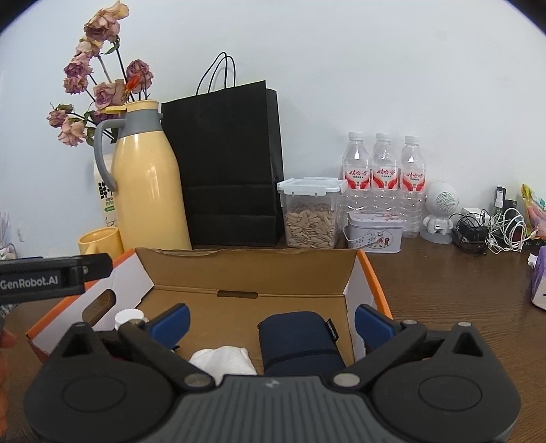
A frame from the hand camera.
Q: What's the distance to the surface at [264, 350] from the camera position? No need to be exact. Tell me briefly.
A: About 22 centimetres.
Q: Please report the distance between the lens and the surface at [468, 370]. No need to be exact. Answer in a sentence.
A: It's roughly 5 centimetres from the lens.
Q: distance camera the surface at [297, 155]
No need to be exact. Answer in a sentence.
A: It's 55 centimetres away.
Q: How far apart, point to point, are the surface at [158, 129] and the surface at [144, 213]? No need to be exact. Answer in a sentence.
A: It's about 16 centimetres.
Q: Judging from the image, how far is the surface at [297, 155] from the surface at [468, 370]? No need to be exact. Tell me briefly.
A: Straight line: 56 centimetres.
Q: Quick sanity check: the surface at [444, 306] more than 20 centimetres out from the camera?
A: Yes
